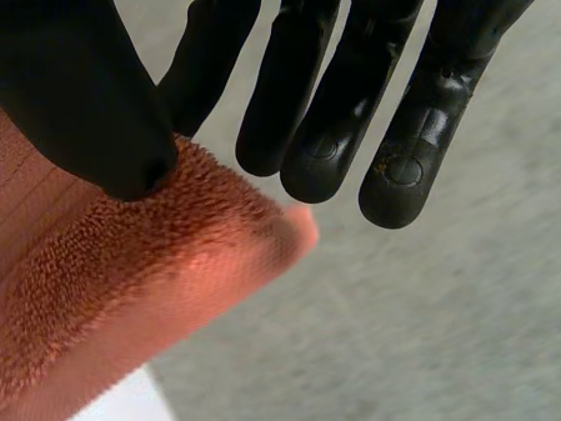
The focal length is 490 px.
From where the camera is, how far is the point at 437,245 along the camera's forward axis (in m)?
0.666

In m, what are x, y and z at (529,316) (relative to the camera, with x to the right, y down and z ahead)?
(0.323, 0.139, 0.664)

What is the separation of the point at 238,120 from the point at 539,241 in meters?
0.421

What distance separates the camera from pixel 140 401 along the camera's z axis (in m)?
0.678

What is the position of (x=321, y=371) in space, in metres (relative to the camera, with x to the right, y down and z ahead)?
(0.058, 0.229, 0.705)

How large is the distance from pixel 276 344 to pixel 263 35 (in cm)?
42.8

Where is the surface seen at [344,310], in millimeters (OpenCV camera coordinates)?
(87, 139, 690)

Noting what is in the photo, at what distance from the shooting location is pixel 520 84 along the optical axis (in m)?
0.629

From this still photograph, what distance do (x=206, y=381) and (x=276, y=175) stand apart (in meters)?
0.326

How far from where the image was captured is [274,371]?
0.714m

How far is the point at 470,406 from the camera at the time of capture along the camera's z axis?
2.250 ft

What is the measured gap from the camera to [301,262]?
69.3 cm

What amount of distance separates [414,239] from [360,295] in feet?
0.344

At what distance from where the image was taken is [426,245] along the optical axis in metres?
0.667

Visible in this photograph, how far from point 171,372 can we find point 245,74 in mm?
452

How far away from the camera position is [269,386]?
0.718m

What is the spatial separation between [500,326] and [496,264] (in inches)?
3.32

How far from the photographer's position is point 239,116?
2.214 feet
